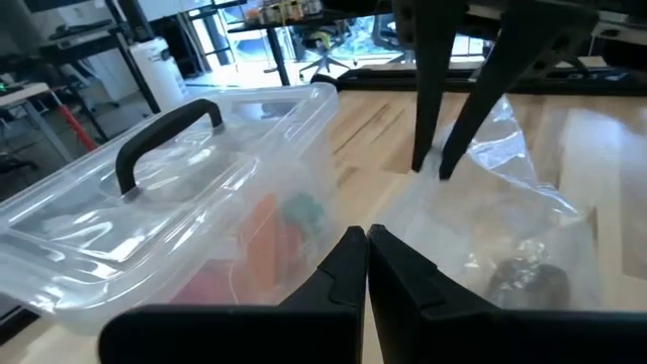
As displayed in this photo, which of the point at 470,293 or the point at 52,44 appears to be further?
the point at 52,44

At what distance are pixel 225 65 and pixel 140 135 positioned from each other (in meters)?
5.327

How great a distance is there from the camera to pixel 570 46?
0.135 metres

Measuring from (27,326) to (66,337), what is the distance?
0.062m

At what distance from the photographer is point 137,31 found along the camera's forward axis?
1.410 m

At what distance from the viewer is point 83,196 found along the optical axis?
235 mm

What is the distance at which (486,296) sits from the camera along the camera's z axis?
0.904 ft

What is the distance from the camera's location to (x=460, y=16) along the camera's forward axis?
0.144m

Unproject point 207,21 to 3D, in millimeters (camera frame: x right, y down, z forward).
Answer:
(-1760, -2423, 4799)

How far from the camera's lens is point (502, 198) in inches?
14.34

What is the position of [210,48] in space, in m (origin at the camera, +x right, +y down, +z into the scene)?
(-1.782, -2.113, 4.995)

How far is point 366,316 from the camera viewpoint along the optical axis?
0.933 ft

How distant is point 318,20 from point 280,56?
0.922 m

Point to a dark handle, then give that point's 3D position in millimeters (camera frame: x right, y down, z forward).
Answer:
(166, 137), at (-117, -35, 237)

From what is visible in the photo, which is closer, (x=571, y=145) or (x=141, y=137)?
(x=141, y=137)

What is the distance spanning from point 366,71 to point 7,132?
357.8 centimetres

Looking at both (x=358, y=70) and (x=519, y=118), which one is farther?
(x=358, y=70)

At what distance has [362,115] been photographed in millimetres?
634
